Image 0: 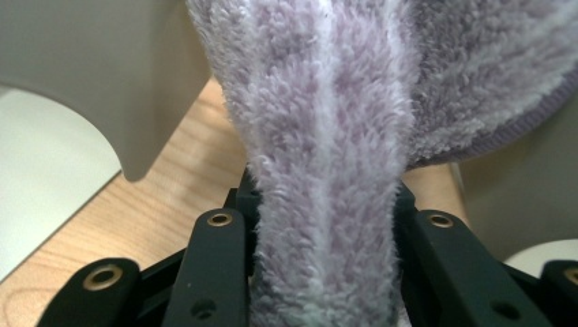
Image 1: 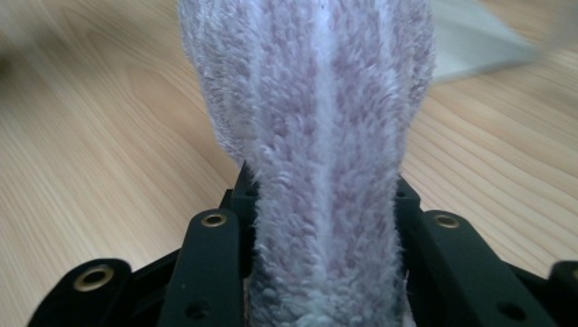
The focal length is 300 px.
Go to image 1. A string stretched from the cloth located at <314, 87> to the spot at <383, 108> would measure 0.7 in.
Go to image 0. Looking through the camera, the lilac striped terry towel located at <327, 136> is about 2.7 in away.
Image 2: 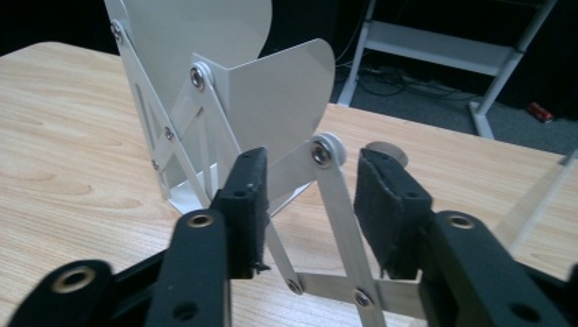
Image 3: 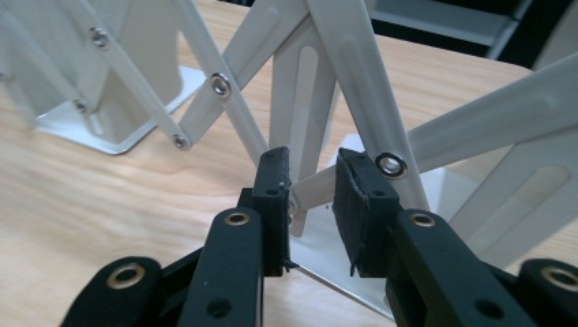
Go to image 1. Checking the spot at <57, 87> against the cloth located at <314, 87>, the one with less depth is the cloth located at <314, 87>.
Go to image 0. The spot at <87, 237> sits 4.6 in from the camera.
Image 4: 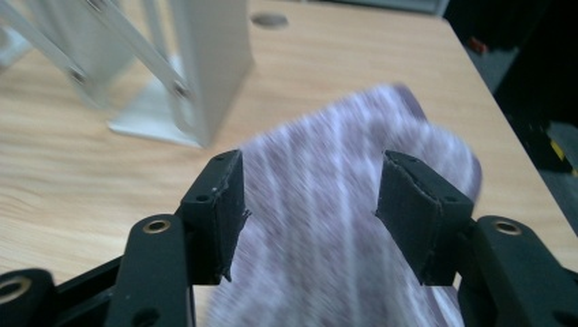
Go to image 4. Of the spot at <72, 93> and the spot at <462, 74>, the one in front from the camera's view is the spot at <72, 93>.
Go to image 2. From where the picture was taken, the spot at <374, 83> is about 71.3 in away.
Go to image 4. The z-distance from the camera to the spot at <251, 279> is 6.1 in.
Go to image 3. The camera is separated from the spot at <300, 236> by 7.2 in.
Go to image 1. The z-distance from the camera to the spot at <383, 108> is 2.8 in.
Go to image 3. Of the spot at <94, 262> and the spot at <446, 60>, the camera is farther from the spot at <446, 60>.
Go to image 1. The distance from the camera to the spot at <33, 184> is 6.1 in.
